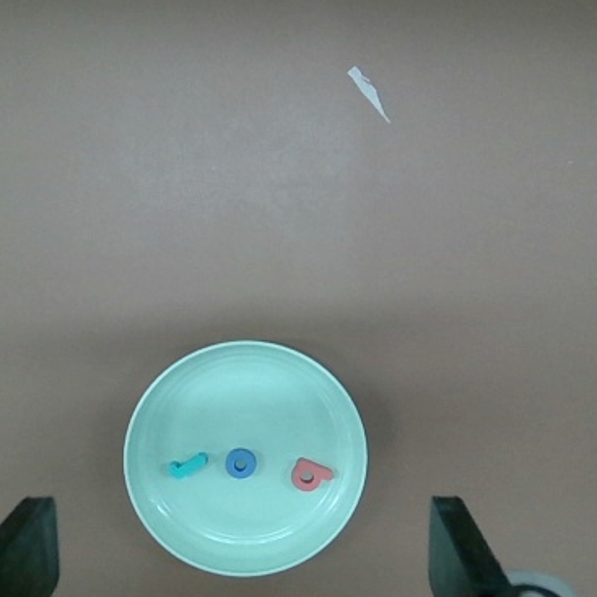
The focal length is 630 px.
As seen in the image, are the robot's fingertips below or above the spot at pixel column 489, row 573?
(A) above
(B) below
A
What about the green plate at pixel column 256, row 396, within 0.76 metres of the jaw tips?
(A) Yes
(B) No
A
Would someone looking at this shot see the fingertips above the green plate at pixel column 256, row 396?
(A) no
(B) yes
A
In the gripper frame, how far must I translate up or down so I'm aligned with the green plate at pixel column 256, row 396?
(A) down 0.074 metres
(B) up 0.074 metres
A
